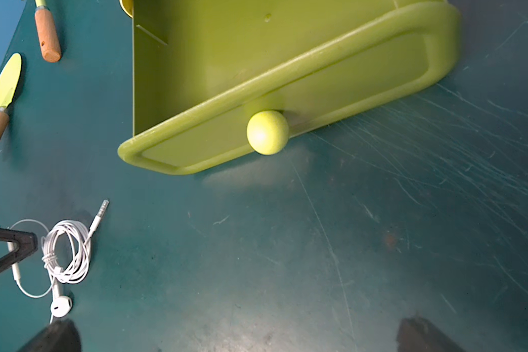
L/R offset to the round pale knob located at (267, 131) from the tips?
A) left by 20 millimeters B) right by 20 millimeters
B

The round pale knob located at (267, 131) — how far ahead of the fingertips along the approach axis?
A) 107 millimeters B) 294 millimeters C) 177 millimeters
A

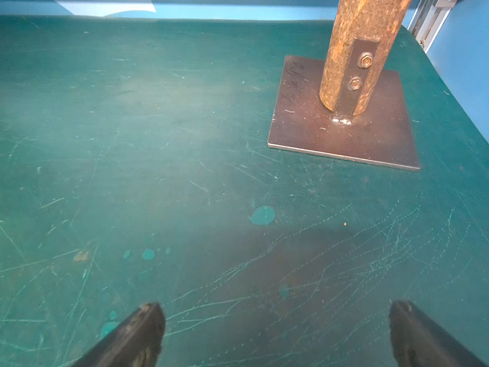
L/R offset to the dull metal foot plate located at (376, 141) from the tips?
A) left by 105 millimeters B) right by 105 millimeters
B

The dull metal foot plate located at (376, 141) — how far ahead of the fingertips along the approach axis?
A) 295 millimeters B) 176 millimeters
B

